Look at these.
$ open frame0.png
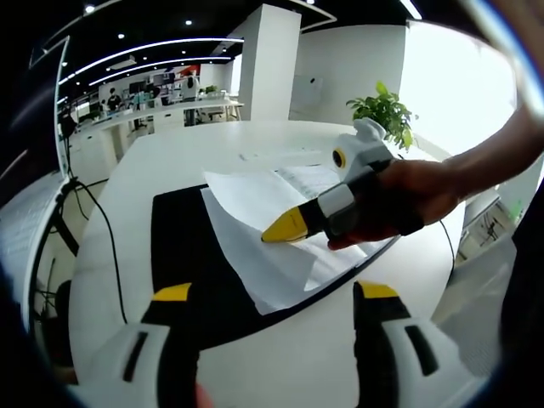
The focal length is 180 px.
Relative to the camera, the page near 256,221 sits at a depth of 29.8 cm.
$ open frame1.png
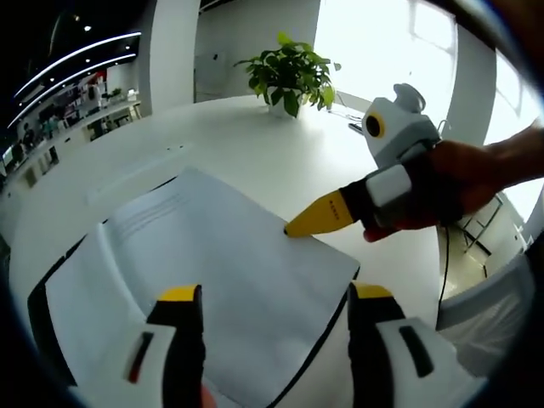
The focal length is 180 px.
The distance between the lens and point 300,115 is 76.4 cm.
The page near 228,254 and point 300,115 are 76.9 cm apart.
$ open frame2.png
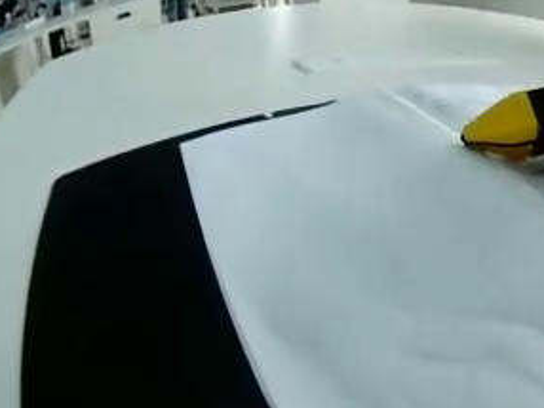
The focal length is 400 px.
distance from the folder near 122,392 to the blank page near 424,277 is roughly 14.0 cm
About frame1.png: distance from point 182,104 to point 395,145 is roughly 298.1 cm
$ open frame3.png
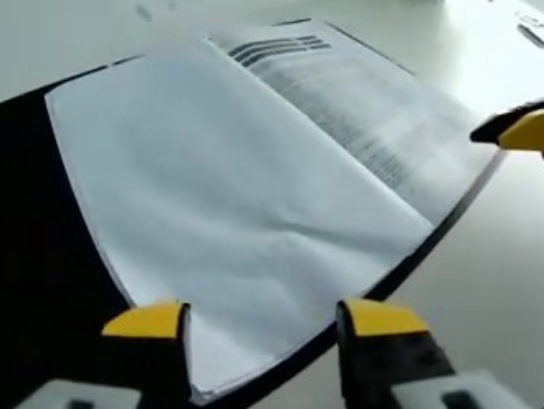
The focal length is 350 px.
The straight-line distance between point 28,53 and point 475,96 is 56.1 cm.
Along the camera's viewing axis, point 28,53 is 31.1 cm out.
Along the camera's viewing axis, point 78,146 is 23.6 cm out.
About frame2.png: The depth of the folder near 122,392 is 14.2 cm.
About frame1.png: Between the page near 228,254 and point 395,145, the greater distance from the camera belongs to the page near 228,254.
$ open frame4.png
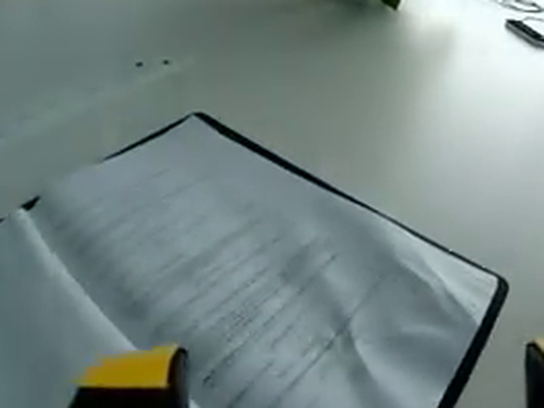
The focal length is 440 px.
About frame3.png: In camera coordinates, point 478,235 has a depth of 23.7 cm.
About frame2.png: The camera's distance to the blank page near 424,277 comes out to 16.7 cm.
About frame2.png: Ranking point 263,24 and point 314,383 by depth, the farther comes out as point 263,24.
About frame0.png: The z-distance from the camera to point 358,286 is 9.4 cm.
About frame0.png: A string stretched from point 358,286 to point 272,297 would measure 12.9 cm.
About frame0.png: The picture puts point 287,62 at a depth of 227.5 cm.
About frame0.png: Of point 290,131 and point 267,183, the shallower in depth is point 267,183.
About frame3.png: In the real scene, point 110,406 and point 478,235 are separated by 26.3 cm, point to point.
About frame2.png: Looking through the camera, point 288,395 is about 13.1 cm away.
